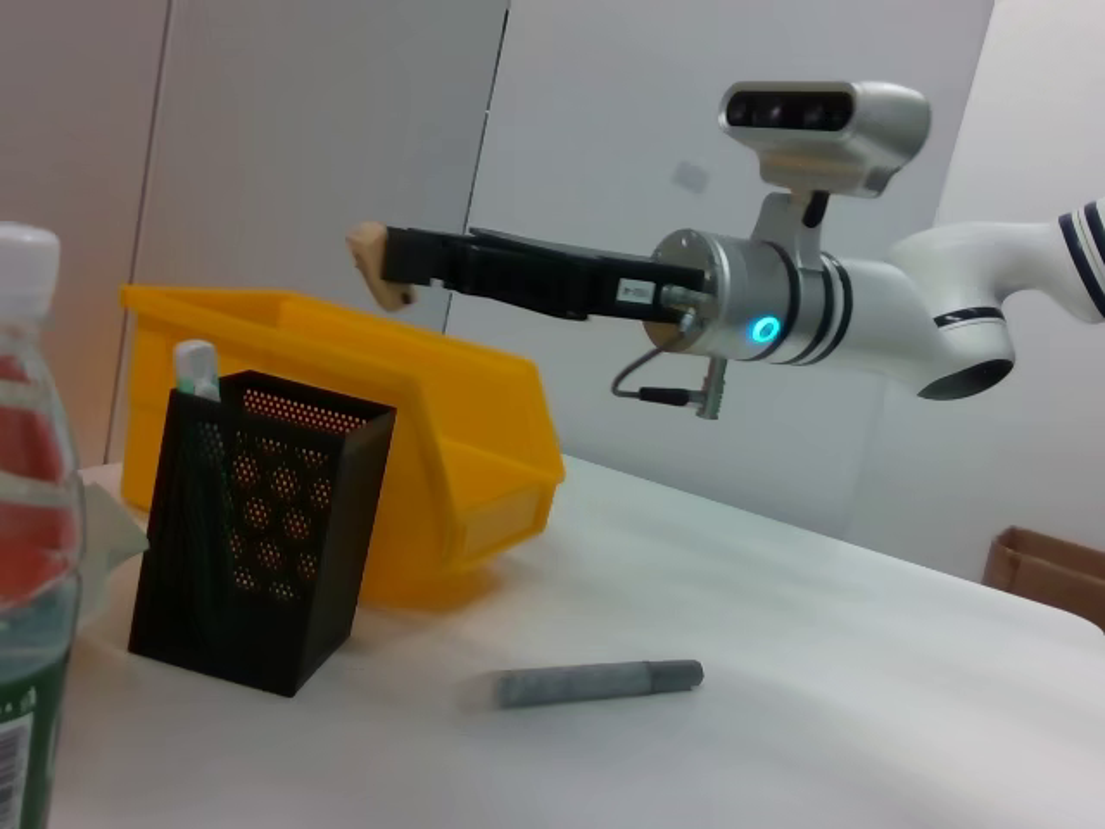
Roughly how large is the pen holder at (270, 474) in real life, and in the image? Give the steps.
Real size ≈ 13.2 cm
Opposite edges: (225, 679), (288, 381)
Apparent size = √((288 − 225)² + (679 − 381)²) = 305 px
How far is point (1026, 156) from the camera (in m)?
2.80
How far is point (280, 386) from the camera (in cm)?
47.7
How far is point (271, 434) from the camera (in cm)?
40.3
